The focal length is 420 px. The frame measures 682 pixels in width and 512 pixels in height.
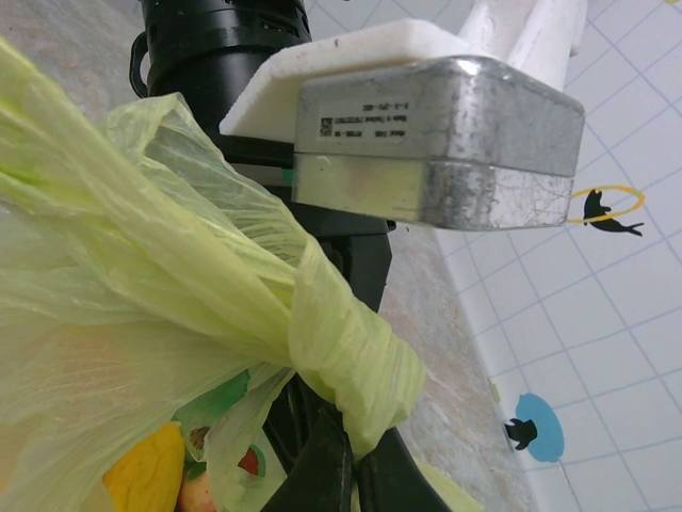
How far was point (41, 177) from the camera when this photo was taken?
72 millimetres

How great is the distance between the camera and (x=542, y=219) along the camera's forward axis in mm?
71

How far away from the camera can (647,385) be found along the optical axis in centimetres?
48.7

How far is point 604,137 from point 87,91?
0.653 meters

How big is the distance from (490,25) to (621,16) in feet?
2.347

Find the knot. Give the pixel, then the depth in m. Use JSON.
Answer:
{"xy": [346, 357], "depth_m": 0.076}

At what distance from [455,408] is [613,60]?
1.789ft

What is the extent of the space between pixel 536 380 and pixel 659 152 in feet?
1.122

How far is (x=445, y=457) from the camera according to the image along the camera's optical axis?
462 millimetres

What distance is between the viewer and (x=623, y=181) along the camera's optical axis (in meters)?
0.556

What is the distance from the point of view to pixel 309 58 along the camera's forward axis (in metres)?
0.075

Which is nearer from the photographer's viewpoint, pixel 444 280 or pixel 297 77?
pixel 297 77

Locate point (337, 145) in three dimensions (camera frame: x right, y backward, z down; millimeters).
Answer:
(-1, -72, -19)

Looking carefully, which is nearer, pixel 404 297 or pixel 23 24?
pixel 23 24

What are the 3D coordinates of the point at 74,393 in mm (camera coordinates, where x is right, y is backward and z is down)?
(-68, -104, 34)

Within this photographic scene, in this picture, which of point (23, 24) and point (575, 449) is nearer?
point (23, 24)

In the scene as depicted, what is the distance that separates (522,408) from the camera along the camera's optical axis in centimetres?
59.1

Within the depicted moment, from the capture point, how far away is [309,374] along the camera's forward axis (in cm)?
7.7
